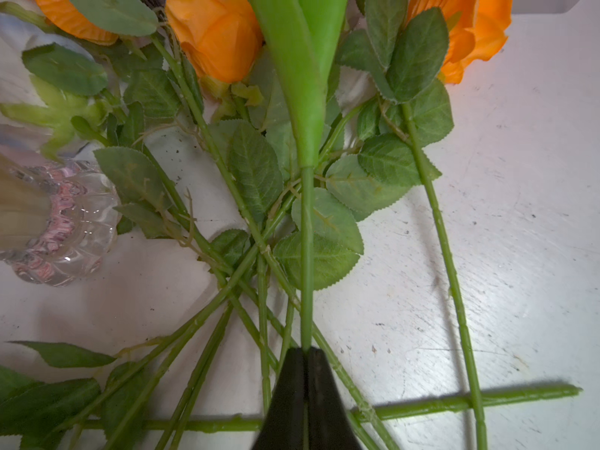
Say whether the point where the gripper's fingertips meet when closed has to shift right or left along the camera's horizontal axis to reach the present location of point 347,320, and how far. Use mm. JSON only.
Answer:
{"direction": "right", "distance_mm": 29}

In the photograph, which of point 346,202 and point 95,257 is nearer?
point 346,202

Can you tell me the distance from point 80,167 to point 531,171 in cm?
31.7

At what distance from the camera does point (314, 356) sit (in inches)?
3.44

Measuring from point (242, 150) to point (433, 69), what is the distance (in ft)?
0.398

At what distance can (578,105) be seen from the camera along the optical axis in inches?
6.66

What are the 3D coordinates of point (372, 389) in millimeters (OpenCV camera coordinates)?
(45, 97, 159)

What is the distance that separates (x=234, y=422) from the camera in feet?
0.533

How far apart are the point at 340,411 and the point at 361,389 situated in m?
0.111

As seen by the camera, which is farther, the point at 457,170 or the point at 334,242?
the point at 457,170

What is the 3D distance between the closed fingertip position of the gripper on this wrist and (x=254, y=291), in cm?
7.4

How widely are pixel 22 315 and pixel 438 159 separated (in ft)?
1.056

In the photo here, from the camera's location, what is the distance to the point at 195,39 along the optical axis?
6.26 inches

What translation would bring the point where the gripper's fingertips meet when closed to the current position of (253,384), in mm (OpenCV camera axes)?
(-32, 49, 71)

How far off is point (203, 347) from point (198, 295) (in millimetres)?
32

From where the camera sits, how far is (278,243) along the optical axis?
0.518 feet

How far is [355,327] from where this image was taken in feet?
0.541

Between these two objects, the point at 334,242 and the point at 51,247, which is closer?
the point at 334,242

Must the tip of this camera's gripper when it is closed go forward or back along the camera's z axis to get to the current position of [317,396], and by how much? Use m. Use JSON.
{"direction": "back", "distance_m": 0.026}

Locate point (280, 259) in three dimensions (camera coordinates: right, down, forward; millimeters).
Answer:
(-12, 20, 155)

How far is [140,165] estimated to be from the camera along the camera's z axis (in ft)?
0.506

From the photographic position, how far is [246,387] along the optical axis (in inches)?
6.57

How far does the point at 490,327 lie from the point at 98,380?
26.1cm

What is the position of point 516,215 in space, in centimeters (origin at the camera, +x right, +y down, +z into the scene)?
(14.4, -0.6, 16.4)

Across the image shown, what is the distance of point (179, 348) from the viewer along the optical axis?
0.172 m
